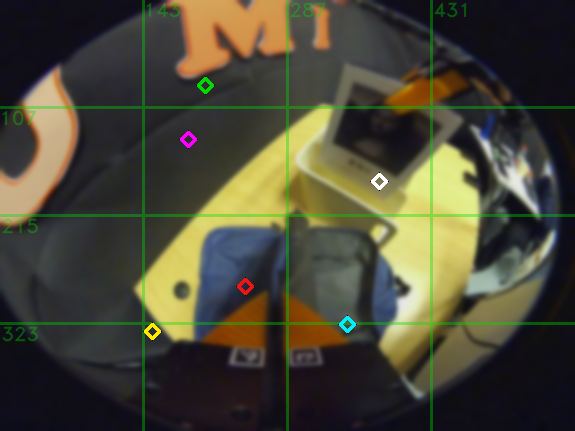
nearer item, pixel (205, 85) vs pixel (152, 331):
pixel (205, 85)
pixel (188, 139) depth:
33.5cm
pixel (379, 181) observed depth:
30.2cm
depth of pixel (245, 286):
31.8cm
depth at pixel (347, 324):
28.2cm
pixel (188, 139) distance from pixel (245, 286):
35.5cm
